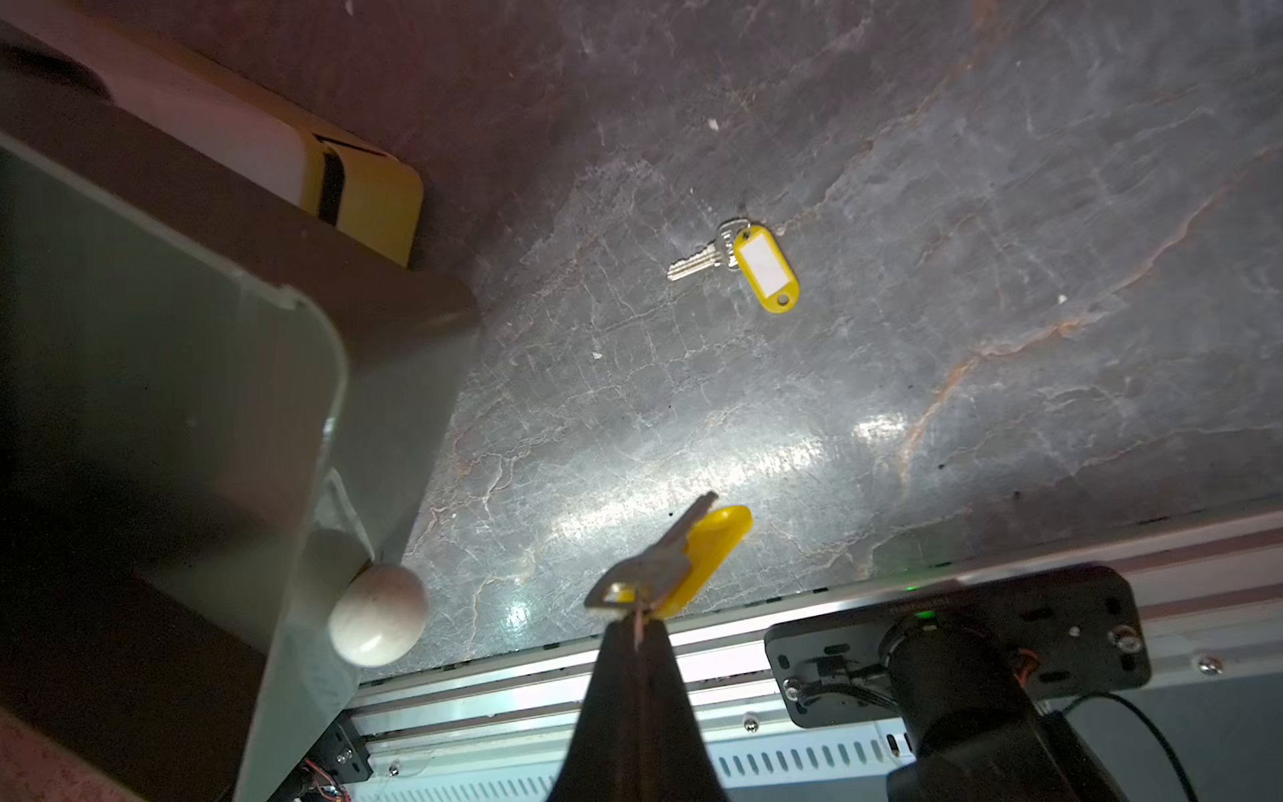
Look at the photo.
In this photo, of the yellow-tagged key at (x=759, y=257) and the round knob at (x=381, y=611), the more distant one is the yellow-tagged key.
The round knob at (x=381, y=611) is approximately 2.6 cm in width.
